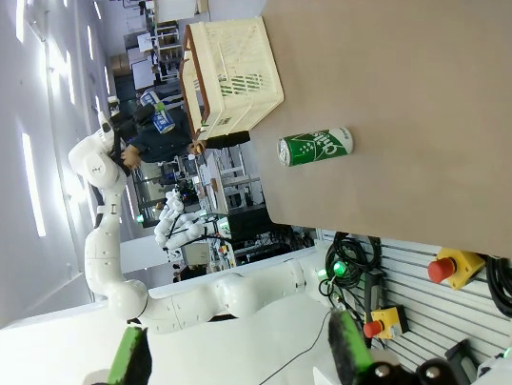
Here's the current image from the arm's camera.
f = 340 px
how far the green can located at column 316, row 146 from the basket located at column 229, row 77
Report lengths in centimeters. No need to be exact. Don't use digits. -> thirty-five centimetres
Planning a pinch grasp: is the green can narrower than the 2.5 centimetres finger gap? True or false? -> false
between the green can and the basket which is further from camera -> the basket
